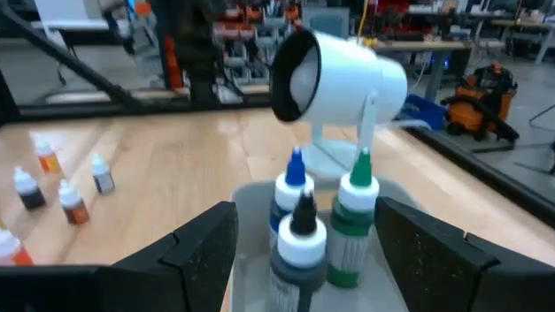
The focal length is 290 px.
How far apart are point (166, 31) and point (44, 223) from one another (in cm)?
25.1

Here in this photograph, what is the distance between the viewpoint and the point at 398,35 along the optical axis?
8.091 feet

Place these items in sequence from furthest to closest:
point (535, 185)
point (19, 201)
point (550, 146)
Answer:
point (550, 146), point (535, 185), point (19, 201)

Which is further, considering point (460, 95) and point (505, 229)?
point (460, 95)

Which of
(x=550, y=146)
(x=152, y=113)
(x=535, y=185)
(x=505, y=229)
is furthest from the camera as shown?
(x=550, y=146)

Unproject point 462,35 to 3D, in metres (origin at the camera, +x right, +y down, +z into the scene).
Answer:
(1.968, -1.281, 3.009)

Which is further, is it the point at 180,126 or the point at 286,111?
the point at 180,126

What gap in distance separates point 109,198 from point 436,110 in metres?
2.756

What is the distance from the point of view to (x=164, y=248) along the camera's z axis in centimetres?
6.6

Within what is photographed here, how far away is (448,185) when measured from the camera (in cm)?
37.9

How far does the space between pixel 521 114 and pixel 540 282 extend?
4.068 meters

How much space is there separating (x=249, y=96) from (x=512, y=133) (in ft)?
9.031

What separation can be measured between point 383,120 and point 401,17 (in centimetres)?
334.0

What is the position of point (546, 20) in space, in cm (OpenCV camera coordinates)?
(425.3, -214.1, 447.8)

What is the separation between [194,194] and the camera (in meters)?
0.357

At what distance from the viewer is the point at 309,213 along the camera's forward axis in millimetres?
158

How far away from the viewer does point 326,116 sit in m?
0.325

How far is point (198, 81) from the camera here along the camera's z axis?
58.5cm

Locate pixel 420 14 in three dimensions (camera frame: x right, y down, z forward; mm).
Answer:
(1659, -1638, 3283)

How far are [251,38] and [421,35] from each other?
1559 mm

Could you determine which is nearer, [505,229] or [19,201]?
[505,229]

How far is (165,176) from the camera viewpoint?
391mm

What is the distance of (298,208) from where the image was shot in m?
0.159
